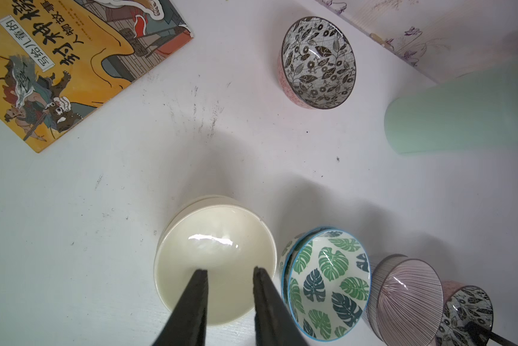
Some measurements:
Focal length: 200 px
State the lateral offset of the picture book located at (57, 49) with respect to the gripper tips.
left by 19.4 cm
the depth at the picture book located at (57, 49)?
~22.4 cm
